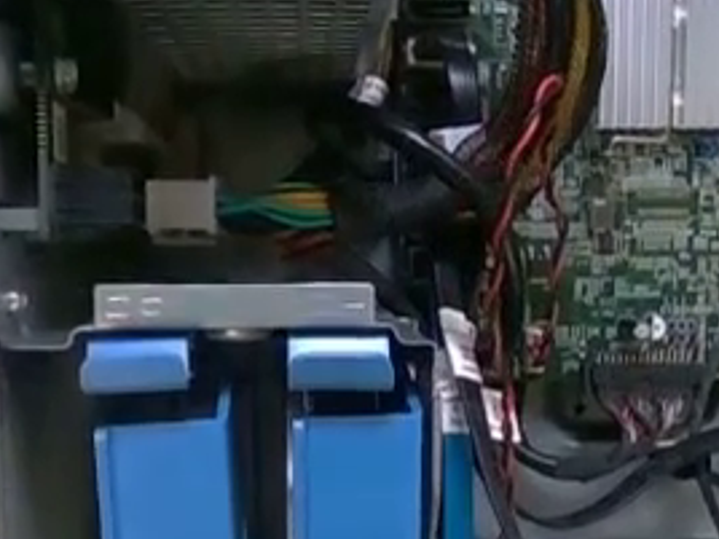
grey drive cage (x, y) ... (234, 301)
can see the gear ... N
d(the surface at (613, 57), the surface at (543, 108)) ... 0.07 m
